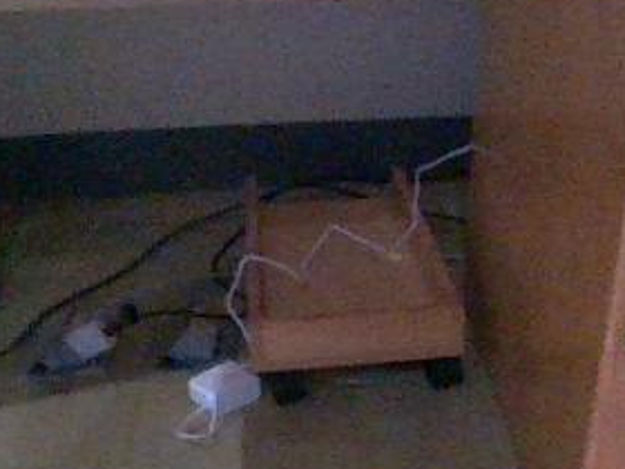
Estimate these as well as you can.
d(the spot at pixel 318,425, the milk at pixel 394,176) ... Not visible
foreground pick, the spot at pixel 161,443 vs the spot at pixel 277,278 ... The spot at pixel 161,443
the low wheeled wooden stand at pixel 344,291 z distance from camera ... 112 cm
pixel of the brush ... Not in this picture
pixel of the white adapter ... 222,387
